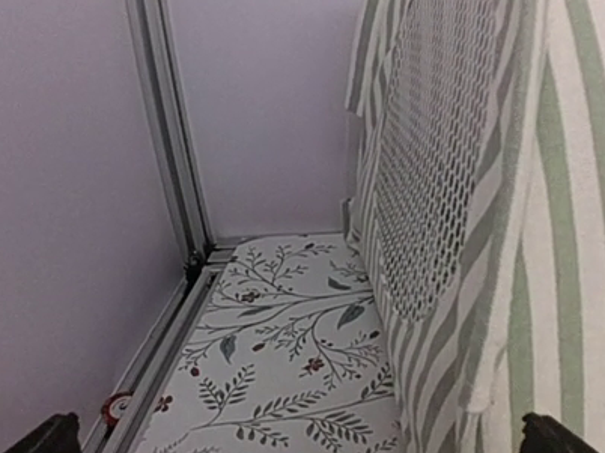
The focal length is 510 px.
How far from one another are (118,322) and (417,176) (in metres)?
0.296

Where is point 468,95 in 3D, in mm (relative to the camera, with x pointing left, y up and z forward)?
(-67, 52, 194)

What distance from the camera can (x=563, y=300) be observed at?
13.4cm

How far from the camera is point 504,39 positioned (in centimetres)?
15.7

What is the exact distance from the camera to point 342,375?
0.333 m

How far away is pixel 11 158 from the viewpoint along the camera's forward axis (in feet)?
0.975

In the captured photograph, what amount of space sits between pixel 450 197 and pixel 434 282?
3.6 cm

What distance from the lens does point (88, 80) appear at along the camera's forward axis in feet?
1.265

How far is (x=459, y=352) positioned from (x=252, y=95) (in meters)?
0.392

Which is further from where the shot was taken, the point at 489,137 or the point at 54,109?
the point at 54,109

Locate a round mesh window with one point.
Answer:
(432, 139)

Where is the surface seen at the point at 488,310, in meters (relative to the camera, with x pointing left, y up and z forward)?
(-0.045, -0.021, 0.118)

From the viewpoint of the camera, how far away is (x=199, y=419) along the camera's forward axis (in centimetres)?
31.1

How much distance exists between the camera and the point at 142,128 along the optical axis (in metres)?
0.482

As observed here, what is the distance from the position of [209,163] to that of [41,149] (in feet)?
0.727

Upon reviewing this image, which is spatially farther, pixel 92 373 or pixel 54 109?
pixel 92 373

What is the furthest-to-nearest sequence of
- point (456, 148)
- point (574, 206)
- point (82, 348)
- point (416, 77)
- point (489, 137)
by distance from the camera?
1. point (82, 348)
2. point (416, 77)
3. point (456, 148)
4. point (489, 137)
5. point (574, 206)

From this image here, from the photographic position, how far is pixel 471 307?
0.152 metres
